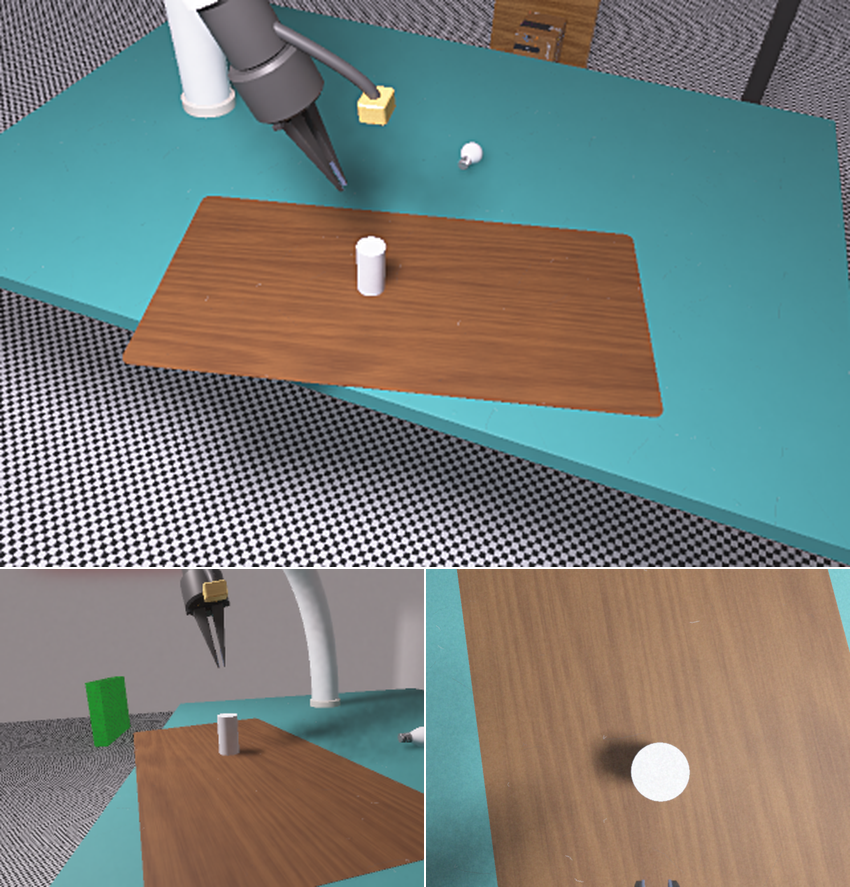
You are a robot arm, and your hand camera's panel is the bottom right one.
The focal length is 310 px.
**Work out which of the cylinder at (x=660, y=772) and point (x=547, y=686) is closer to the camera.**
the cylinder at (x=660, y=772)

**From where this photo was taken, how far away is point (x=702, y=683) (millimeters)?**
~263 mm

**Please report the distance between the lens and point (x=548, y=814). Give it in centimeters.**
~26.8 cm

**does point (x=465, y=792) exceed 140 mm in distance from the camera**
yes

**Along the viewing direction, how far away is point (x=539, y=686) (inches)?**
~11.0 in

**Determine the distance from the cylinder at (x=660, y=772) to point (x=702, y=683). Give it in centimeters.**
~10.6 cm

